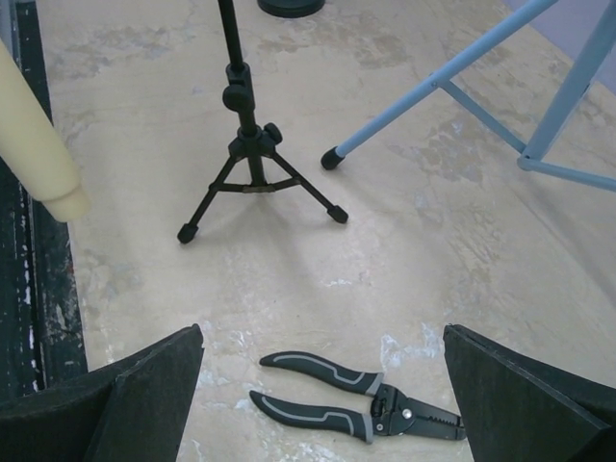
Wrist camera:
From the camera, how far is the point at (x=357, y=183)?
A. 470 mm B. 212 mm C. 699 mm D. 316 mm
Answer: A
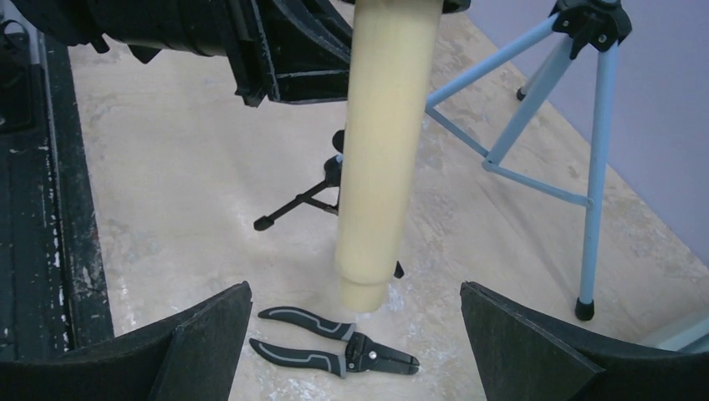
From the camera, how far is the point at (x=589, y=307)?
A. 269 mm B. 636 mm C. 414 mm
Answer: C
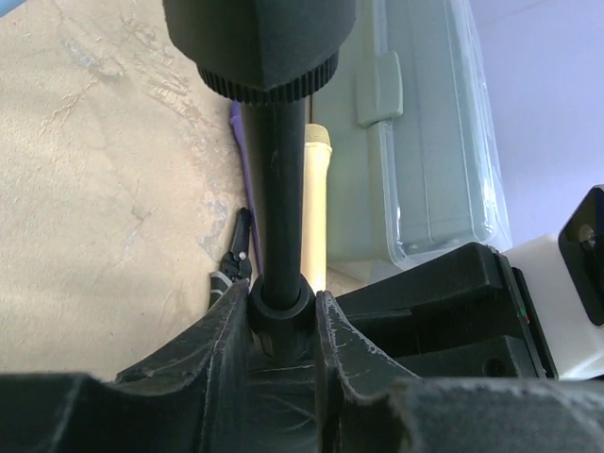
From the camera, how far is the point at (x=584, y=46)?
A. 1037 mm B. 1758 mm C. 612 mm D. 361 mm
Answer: C
